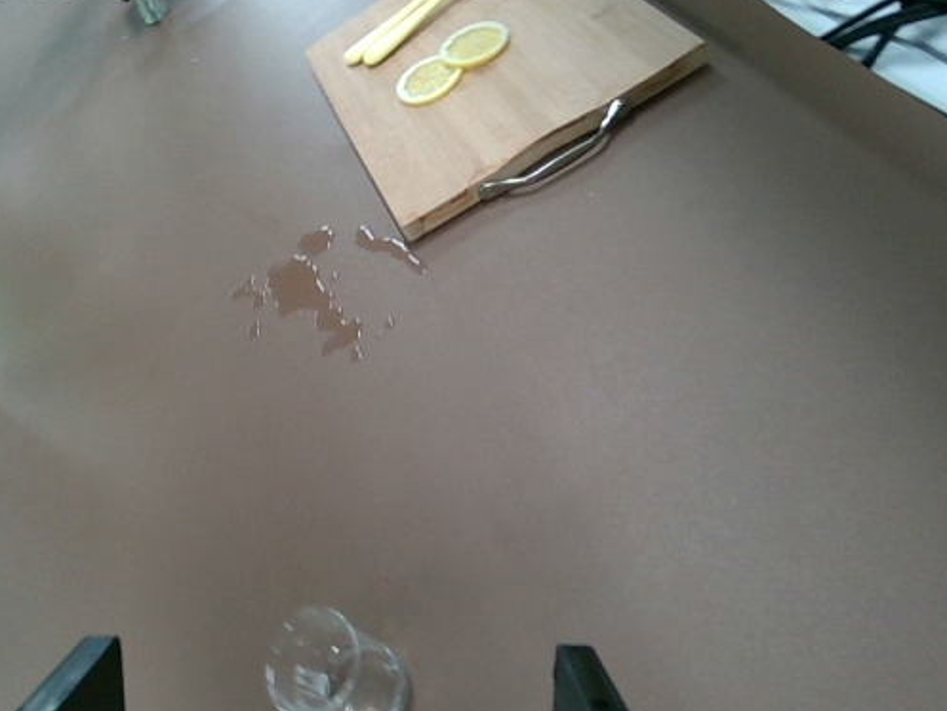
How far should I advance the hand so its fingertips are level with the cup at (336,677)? Approx. 19.6 cm.
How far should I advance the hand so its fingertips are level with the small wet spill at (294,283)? Approx. 42.5 cm.
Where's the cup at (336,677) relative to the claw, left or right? Left.
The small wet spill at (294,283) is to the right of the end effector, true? No.
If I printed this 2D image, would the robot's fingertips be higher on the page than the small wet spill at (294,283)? No.
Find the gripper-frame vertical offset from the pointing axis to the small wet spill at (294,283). 9.5 cm up.
